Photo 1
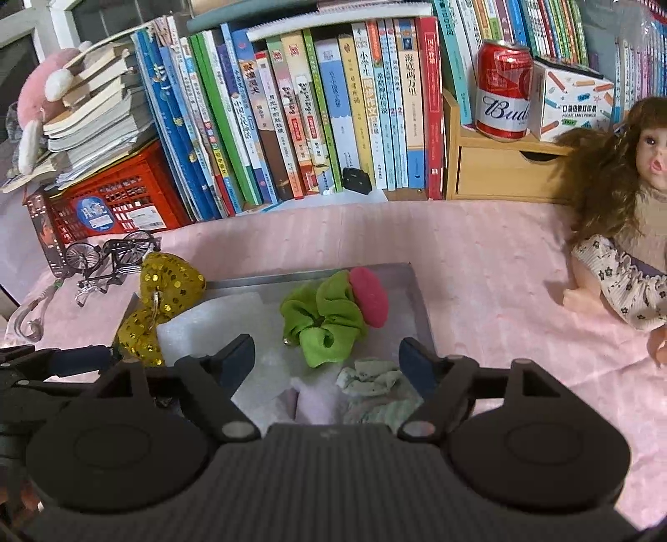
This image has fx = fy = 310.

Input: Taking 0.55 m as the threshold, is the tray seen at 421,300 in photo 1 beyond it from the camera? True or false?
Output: false
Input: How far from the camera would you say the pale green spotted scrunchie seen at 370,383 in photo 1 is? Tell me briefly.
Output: Its depth is about 0.176 m.
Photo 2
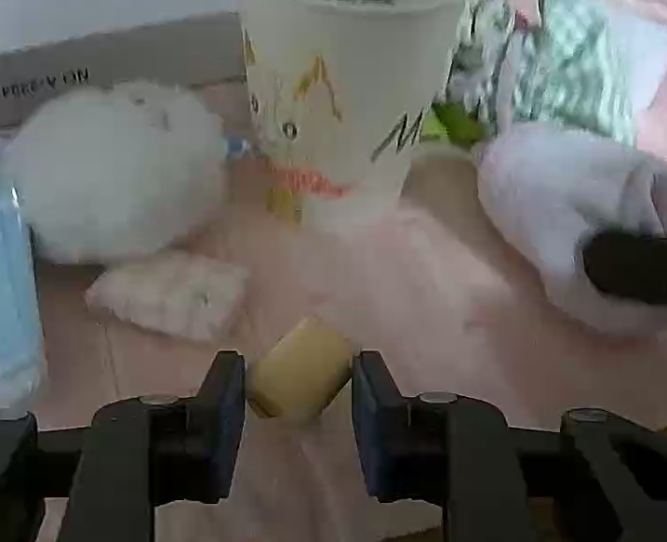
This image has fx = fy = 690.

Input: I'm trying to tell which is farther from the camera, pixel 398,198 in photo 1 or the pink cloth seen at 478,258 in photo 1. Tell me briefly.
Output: Pixel 398,198 in photo 1, it's more distant.
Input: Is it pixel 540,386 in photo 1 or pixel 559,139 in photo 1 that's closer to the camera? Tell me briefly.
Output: Pixel 540,386 in photo 1.
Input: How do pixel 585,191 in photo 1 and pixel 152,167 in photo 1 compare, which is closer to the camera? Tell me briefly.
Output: It's pixel 585,191 in photo 1.
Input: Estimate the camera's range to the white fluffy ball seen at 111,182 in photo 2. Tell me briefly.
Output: I'd estimate 0.192 m.
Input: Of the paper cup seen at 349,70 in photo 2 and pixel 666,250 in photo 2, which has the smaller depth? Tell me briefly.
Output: It's pixel 666,250 in photo 2.
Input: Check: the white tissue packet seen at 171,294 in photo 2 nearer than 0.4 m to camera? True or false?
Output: true
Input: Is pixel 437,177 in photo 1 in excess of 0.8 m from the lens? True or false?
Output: false
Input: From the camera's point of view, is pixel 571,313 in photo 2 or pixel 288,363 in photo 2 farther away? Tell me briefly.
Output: The farther one is pixel 571,313 in photo 2.
